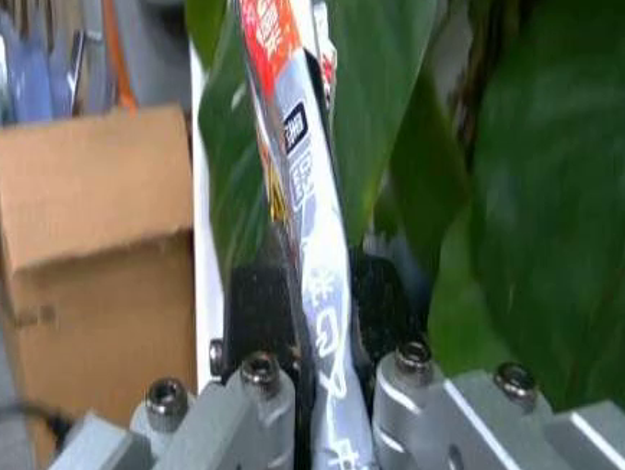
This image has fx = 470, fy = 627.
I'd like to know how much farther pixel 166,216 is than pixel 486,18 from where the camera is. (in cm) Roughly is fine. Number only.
48
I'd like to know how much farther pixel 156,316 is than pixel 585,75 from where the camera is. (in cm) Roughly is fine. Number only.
59
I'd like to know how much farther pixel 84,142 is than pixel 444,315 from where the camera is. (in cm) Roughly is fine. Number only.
40
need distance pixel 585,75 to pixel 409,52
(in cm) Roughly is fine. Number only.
12
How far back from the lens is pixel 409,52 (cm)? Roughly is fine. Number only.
26
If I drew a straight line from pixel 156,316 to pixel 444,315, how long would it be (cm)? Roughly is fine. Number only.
68
